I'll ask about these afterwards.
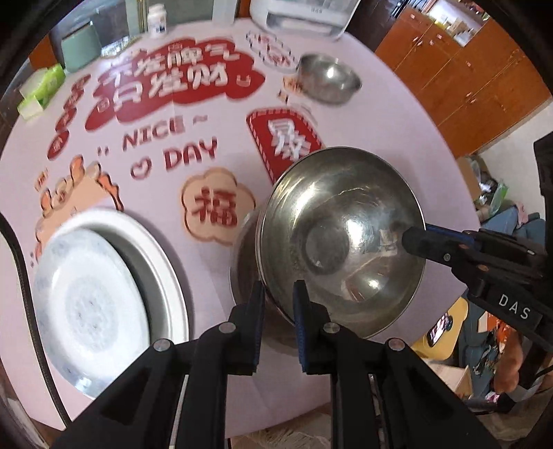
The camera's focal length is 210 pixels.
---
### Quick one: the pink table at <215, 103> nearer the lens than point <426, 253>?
No.

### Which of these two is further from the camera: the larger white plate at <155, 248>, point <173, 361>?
The larger white plate at <155, 248>.

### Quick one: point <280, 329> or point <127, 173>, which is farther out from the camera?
Point <127, 173>.

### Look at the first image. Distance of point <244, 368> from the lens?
Approximately 67 millimeters.

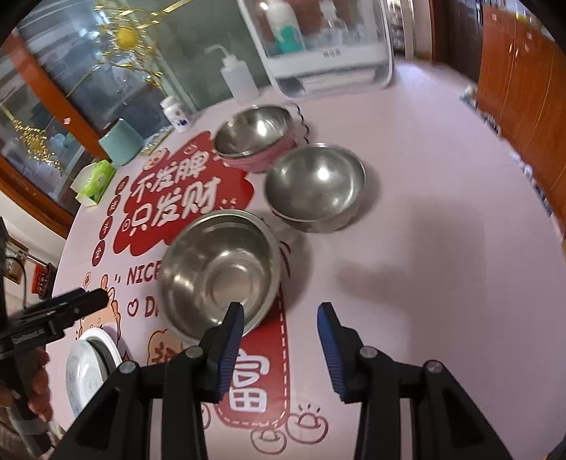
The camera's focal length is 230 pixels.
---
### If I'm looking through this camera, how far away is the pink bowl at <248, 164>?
Approximately 297 millimeters.

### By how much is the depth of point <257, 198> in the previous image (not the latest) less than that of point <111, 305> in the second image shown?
68 millimeters.

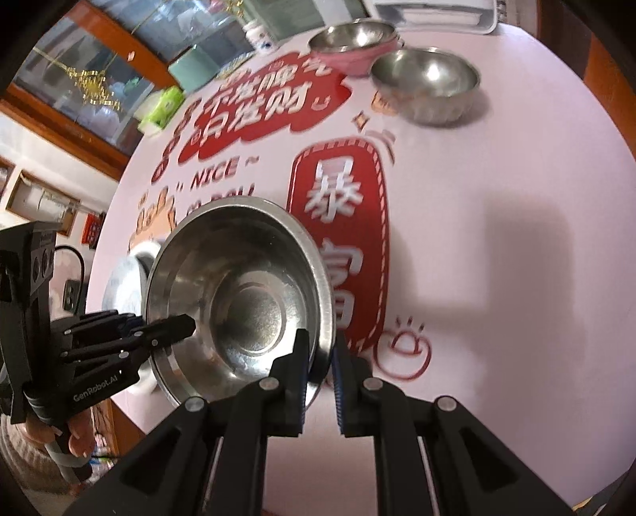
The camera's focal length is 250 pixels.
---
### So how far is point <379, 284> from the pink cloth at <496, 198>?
Approximately 130 millimeters.

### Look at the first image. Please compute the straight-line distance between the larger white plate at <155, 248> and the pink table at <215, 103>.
Approximately 223 millimeters.

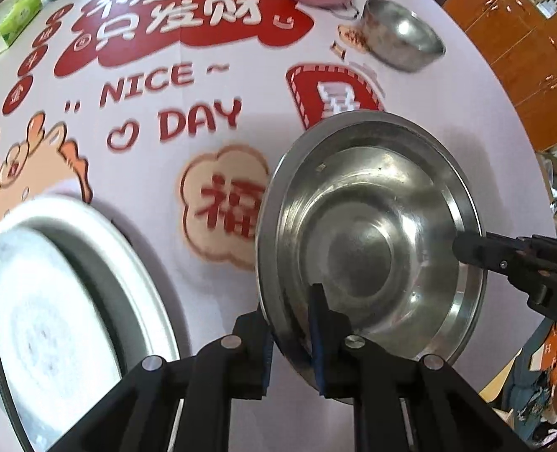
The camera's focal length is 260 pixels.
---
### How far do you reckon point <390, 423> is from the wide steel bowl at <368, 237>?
Approximately 129 millimeters.

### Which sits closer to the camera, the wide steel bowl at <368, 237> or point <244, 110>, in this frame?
The wide steel bowl at <368, 237>.

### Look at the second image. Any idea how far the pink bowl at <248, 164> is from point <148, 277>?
Approximately 228 millimeters.

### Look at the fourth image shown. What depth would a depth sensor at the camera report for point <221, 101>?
Approximately 196 millimeters.

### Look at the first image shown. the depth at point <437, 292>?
Approximately 270 millimeters.

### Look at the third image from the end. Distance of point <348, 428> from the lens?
Approximately 150 millimeters.

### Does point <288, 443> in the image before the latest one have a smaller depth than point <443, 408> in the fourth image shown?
No.

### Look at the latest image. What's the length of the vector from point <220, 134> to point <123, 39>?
Approximately 192 millimeters.

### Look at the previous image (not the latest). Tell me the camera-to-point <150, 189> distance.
Approximately 379 millimeters.

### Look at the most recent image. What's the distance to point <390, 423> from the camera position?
Approximately 43 millimeters.

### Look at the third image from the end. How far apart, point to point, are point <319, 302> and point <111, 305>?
Approximately 355 millimeters.

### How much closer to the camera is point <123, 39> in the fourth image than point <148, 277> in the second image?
116 millimeters.

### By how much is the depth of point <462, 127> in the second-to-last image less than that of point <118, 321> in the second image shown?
102 millimeters.

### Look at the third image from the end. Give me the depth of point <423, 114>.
Approximately 326 millimeters.

